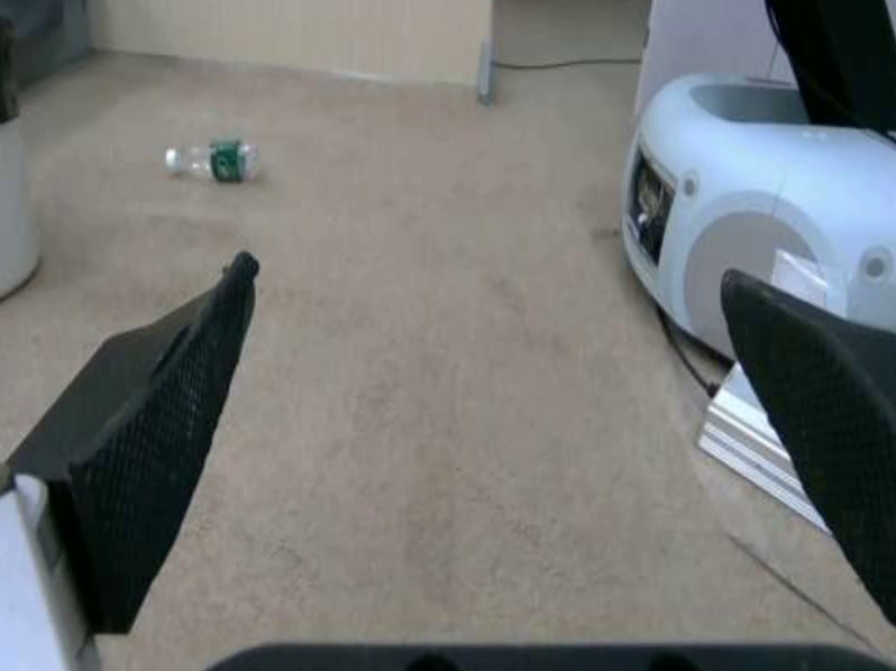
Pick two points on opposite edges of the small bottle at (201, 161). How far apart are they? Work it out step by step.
Actual size ≈ 16.8 cm
Edge pixels: (165, 161), (256, 161)
Apparent size = 256 − 165 = 91 px
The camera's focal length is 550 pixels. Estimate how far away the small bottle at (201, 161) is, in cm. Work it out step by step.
Depth = focal length × actual size ÷ apparent size = 550 × 16.8 ÷ 91 = 101.5 cm
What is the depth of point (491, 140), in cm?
132.8
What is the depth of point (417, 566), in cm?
48.6
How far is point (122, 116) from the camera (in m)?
1.255
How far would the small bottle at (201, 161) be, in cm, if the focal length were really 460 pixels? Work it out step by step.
Depth = focal length × actual size ÷ apparent size = 460 × 16.8 ÷ 91 = 84.9 cm
